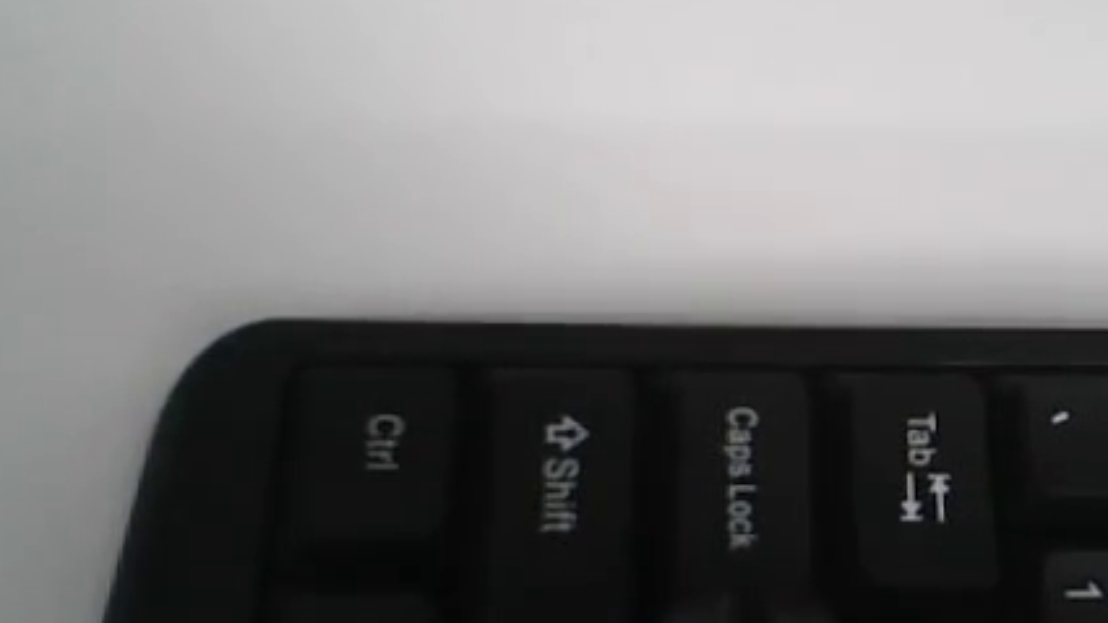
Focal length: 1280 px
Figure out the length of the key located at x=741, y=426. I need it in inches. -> 0.9 in
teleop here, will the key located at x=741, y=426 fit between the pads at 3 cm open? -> Yep
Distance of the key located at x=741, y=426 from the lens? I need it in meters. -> 0.135 m
